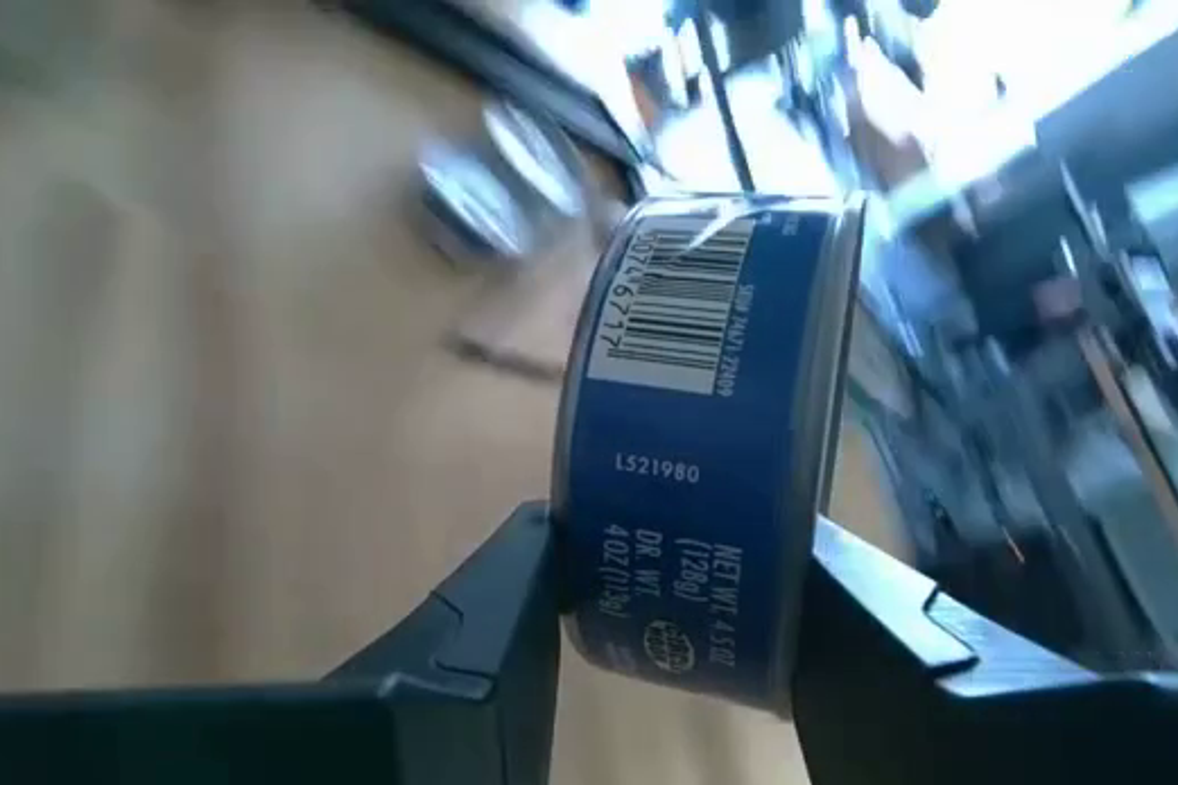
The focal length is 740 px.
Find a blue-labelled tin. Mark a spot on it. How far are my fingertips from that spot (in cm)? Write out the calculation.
Where the fingertips would meet: pixel (675, 534), depth ≈ 10.9 cm
Blue-labelled tin: pixel (715, 430), depth ≈ 8.4 cm
Ahead = object depth − fingertip depth = 8.4 − 10.9 = -2.5 cm
Right of the fingertips ≈ 0.2 cm
Down from the fingertips ≈ -1.6 cm
Straight-line distance = √(ahead² + right² + down²) = √((-2.5)² + 0.2² + (-1.6)²) = 3.0 cm
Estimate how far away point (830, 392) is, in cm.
8.4
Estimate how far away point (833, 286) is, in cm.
8.7
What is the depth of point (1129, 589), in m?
2.737
